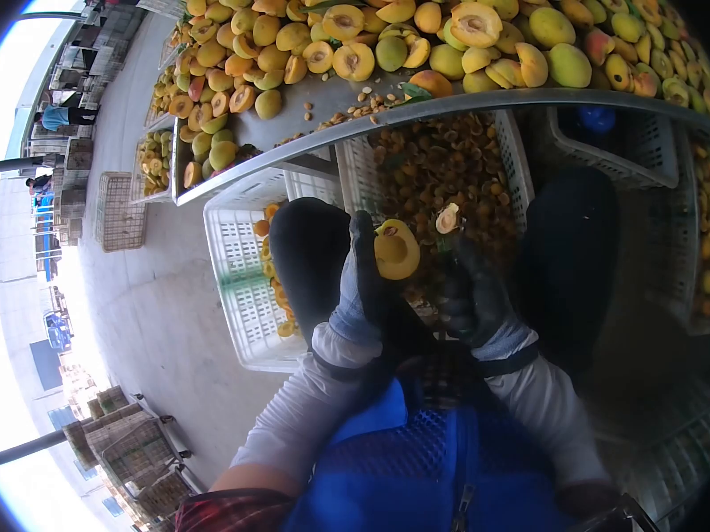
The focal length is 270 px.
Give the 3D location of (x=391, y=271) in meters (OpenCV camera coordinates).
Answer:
(0.039, 0.005, 0.290)

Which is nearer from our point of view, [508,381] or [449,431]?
[449,431]

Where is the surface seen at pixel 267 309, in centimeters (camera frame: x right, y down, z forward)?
(-30.6, 15.0, 90.9)

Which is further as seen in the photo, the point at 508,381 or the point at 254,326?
the point at 254,326

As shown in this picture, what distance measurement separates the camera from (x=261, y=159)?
401mm

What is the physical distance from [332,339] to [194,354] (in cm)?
149.4

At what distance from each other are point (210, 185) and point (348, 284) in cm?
37.9

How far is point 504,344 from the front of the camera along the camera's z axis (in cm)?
24.4

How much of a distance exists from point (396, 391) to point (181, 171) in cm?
64.0

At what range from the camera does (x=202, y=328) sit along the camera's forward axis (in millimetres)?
1270

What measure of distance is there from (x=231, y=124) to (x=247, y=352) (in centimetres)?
65.8

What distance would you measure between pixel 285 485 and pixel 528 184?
0.557m

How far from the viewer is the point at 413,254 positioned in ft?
0.988

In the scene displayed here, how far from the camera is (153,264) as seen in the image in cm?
154.2

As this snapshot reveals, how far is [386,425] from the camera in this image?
23.7 cm

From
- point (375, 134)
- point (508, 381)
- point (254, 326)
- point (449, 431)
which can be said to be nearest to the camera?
point (449, 431)

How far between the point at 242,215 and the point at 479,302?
0.845 meters

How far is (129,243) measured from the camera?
1488mm

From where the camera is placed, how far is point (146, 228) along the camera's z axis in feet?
5.048

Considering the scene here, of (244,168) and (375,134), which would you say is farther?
(375,134)

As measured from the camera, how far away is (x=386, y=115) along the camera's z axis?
311 mm

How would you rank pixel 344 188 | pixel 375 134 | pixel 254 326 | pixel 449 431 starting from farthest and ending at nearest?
1. pixel 254 326
2. pixel 375 134
3. pixel 344 188
4. pixel 449 431

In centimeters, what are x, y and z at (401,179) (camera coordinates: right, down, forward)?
(12.0, -22.4, 67.3)
